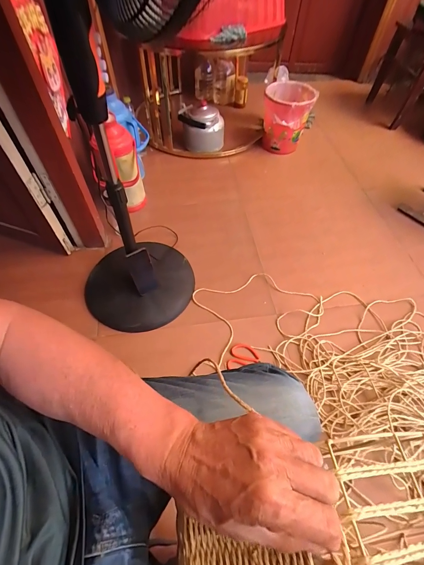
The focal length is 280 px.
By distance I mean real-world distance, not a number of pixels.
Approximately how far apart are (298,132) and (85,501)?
158.1cm

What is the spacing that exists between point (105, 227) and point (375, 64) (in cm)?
202.4

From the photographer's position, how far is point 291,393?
38.5cm

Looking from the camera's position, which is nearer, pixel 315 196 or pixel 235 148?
pixel 315 196

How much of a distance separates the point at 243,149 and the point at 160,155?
1.379ft

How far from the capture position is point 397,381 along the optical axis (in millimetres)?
801

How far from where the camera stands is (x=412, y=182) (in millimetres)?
1364

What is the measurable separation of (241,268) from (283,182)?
49.3cm

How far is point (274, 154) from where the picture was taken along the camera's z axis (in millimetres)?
1368

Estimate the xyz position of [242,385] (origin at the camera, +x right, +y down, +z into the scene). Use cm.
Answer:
(4.4, 14.6, 40.1)

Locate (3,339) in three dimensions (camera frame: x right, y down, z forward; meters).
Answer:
(-0.208, 0.057, 0.283)

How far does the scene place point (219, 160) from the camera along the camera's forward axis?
1.380m

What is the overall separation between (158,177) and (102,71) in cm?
83.8

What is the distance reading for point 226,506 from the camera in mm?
208

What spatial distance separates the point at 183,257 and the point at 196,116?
0.707m

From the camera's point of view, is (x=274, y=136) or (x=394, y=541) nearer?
(x=394, y=541)

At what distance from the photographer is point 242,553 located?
26.4cm

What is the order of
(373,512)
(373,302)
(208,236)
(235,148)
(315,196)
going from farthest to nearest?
(235,148) → (315,196) → (208,236) → (373,302) → (373,512)

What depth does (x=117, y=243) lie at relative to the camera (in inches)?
43.64

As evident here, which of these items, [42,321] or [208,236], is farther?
[208,236]

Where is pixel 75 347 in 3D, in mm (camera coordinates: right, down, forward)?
(-144, 68, 298)

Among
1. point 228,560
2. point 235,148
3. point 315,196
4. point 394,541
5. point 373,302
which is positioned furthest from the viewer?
point 235,148

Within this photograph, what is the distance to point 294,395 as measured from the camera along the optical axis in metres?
0.384
